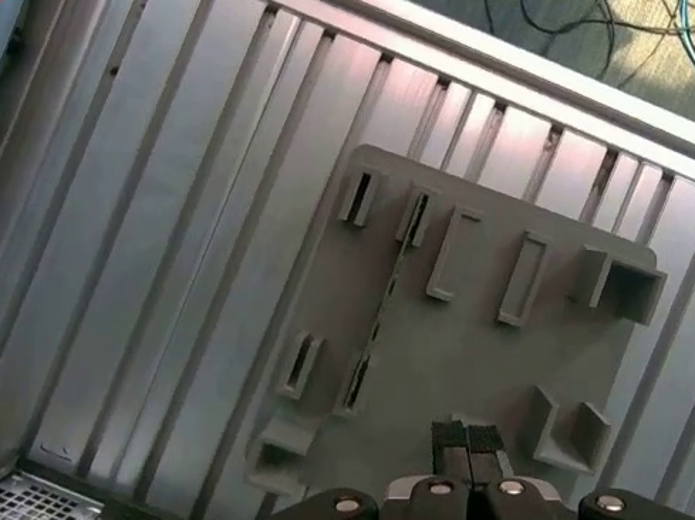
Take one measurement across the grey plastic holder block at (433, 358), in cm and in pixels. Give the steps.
Physical span ≈ 20.2 cm
Edge pixels: (292, 308), (605, 419)
Span in the image = sqrt((605 - 292)^2 + (419 - 308)^2) = 332 px
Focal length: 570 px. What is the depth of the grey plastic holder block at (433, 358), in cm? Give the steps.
Depth = focal length * physical span / span in the image = 570 * 20.2 / 332 = 34.7 cm
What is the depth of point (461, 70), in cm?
36.2
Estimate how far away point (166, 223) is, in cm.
35.8
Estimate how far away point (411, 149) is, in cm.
36.8
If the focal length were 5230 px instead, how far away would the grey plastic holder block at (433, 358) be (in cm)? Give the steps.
Depth = focal length * physical span / span in the image = 5230 * 20.2 / 332 = 318.2 cm
